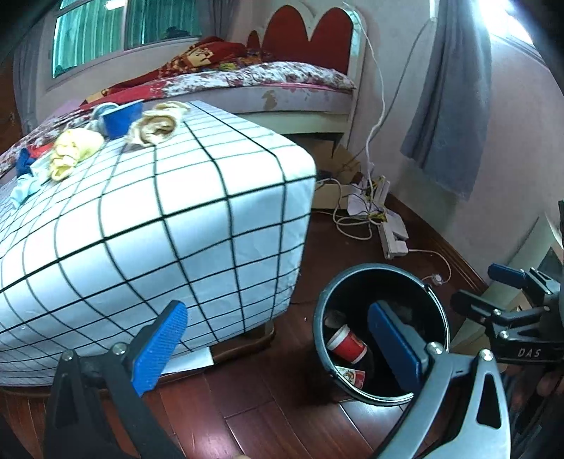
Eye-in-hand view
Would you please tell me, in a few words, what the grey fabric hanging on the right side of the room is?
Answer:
A curtain
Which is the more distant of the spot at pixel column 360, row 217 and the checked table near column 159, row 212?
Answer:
The spot at pixel column 360, row 217.
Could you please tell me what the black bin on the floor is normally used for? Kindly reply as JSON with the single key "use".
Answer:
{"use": "holding rubbish"}
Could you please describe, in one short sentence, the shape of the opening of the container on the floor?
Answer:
The opening is round.
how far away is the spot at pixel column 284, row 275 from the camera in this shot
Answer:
About 24.5 centimetres.
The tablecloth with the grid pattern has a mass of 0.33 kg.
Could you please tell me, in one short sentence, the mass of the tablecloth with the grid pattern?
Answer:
The tablecloth has a mass of 0.33 kg.
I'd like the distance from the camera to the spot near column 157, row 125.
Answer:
About 19.1 centimetres.
